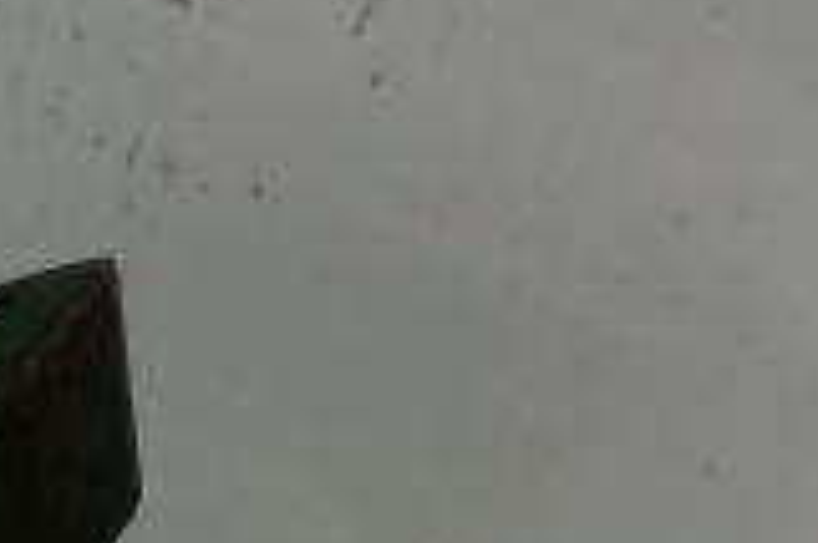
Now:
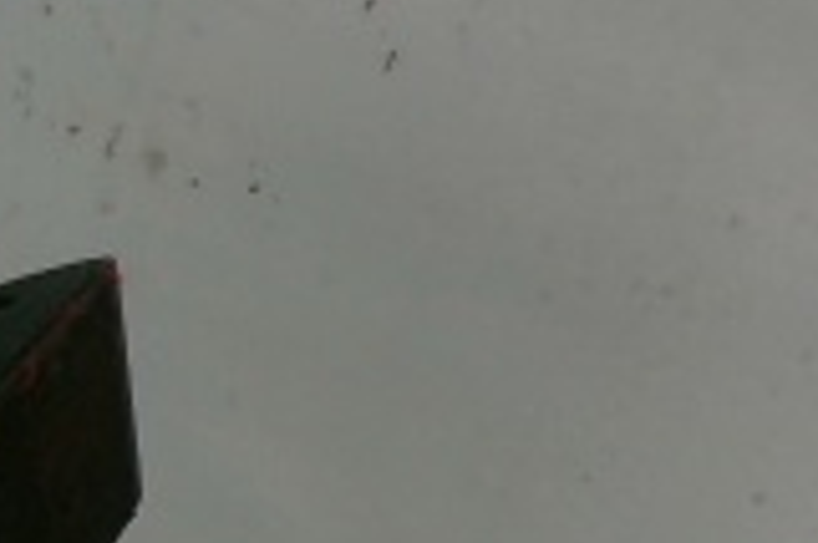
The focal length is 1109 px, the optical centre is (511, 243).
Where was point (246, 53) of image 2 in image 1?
[250, 73]
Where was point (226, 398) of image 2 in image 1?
[230, 382]
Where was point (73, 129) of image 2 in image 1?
[99, 141]
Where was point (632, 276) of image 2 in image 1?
[590, 268]
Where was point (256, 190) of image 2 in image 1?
[258, 194]
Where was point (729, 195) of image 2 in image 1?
[674, 194]
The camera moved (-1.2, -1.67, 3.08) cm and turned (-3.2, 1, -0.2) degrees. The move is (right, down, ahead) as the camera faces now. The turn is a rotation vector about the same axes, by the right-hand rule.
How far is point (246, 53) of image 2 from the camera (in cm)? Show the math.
Match in image 1: (250, 73)
Lens distortion: small
With the camera's turn undone = (250, 73) rotated by (3.2, -1, 0.2) degrees = (227, 7)
Disparity in y = 7 − 53 = -46 px
Pixels from centre = 7 − 243 = -236 px
Depth = (focal length × move down − pixels from centre × move ahead) / disparity = (1109 × (-1.67) − (-236) × 3.08) / (-46) = (-1852.03 − (-726.88)) / (-46) = -1125.15 / (-46) = 24.5 cm
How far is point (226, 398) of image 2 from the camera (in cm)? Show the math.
Match in image 1: (230, 382)
Lens distortion: small
With the camera's turn undone = (230, 382) rotated by (3.2, -1, 0.2) degrees = (211, 319)
Disparity in y = 319 − 398 = -79 px
Pixels from centre = 319 − 243 = 76 px
Depth = (focal length × move down − pixels from centre × move ahead) / disparity = (1109 × (-1.67) − 76 × 3.08) / (-79) = (-1852.03 − 234.08) / (-79) = -2086.11 / (-79) = 26.4 cm
